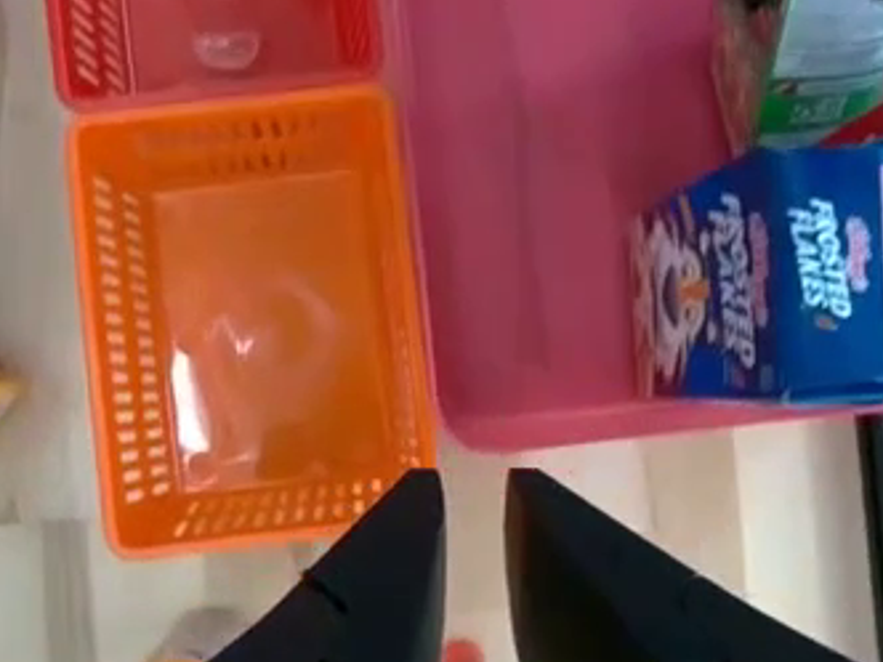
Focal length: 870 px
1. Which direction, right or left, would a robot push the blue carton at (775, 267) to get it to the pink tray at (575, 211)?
left
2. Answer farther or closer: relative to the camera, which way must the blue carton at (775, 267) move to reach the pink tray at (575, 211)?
farther
